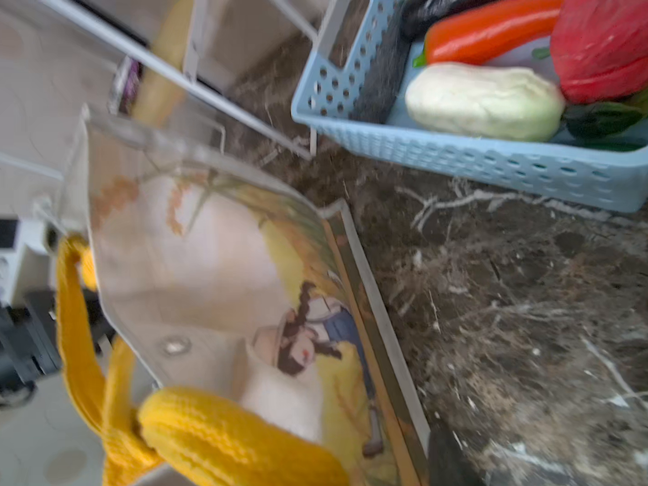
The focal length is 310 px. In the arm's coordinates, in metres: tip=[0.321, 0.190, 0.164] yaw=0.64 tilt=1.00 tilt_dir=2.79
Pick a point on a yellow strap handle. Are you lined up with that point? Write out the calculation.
Yellow strap handle: pixel (250, 463)
Going straight down, the gripper lands at: (361, 447)
Gap right in the image ≈ 0.002 m
Gap up in the image ≈ 0.002 m
Image right, in the arm's axes = (cos(yaw), sin(yaw)) = (cos(0.64), sin(0.64)) = (0.802, 0.597)
Image up, in the arm's axes = (-sin(yaw), cos(yaw)) = (-0.597, 0.802)
Move = gap right × image right + gap up × image up = 0.002 × (0.802, 0.597) + 0.002 × (-0.597, 0.802) = (0.000, 0.003) m
Goal = tip + move = (0.321, 0.190) + (0.000, 0.003) = (0.321, 0.193) m
Length of the move = √(0.000² + 0.003²) = 0.003 m
Lined up (within 0.02 m)? 0.003 < 0.02, so yes
